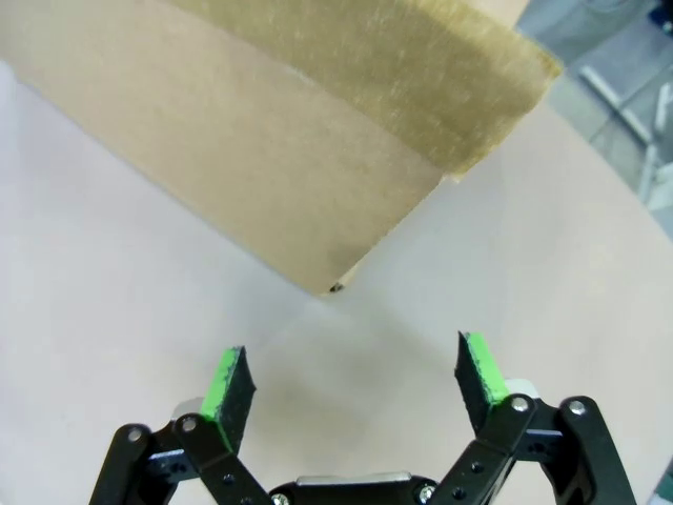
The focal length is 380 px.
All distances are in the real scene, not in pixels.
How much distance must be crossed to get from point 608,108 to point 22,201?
1.650 metres

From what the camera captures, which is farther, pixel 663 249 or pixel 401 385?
pixel 663 249

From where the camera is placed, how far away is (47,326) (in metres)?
0.217

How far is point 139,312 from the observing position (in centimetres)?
22.7

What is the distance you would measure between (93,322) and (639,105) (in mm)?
1705

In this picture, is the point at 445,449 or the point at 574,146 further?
the point at 574,146

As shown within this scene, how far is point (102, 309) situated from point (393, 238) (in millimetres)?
204

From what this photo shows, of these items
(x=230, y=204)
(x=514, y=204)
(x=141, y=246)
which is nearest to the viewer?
(x=230, y=204)

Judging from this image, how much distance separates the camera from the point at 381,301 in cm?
24.8

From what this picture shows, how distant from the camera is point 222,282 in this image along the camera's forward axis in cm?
23.6

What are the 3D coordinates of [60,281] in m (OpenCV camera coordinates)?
(-0.196, 0.013, 0.221)

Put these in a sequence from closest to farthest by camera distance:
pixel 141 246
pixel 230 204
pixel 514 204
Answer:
pixel 230 204
pixel 141 246
pixel 514 204

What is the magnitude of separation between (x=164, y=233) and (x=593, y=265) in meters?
0.333

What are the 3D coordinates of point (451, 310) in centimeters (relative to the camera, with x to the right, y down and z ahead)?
(7.8, 3.3, 25.3)

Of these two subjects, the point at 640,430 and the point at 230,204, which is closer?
the point at 230,204

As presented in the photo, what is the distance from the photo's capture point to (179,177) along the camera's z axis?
0.678ft

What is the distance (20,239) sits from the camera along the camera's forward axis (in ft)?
0.716

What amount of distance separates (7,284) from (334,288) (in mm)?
252

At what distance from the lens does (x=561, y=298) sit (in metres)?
0.266

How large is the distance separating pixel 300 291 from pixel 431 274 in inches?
3.50

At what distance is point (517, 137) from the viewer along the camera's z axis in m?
0.274

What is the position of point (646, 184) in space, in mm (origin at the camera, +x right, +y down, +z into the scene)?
(1170, -295, 1091)

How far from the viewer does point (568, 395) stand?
0.260m
